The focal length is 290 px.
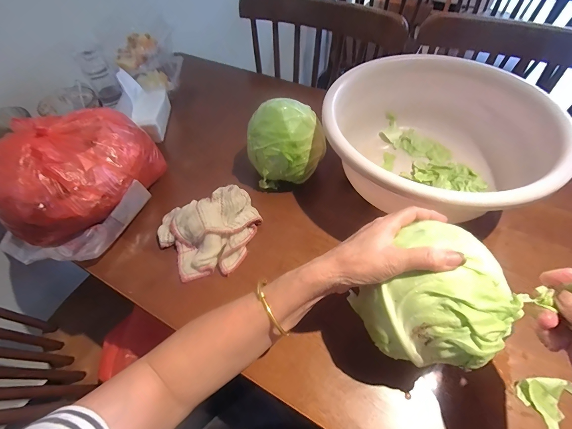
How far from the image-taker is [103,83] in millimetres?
619

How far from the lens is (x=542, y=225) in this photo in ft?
1.504

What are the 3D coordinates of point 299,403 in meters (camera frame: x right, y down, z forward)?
(0.015, 0.211, 0.323)

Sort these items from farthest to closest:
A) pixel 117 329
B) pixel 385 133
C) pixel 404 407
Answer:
pixel 117 329
pixel 385 133
pixel 404 407

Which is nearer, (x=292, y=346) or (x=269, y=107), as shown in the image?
(x=292, y=346)

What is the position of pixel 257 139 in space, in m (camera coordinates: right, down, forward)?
(-0.044, -0.117, 0.450)

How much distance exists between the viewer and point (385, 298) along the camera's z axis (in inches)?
10.74

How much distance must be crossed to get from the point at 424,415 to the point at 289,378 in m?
0.150

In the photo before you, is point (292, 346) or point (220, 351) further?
point (292, 346)

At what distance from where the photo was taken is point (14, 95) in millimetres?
575

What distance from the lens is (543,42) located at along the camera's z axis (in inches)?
22.58

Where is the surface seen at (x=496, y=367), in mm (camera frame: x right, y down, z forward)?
(245, 178, 337)

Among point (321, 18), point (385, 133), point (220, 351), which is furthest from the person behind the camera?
point (321, 18)

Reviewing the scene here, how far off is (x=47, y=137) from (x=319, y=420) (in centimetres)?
49.6

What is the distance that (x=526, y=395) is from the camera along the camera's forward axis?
31.8 cm

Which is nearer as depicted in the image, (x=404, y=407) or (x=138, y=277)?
(x=404, y=407)

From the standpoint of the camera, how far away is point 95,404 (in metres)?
0.241

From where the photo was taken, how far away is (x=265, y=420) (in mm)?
503

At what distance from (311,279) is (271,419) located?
379 millimetres

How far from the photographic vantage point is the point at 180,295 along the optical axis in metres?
0.407

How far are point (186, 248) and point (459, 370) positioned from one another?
0.388 metres

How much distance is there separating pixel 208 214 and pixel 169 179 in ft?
0.581

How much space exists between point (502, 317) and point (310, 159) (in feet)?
1.040
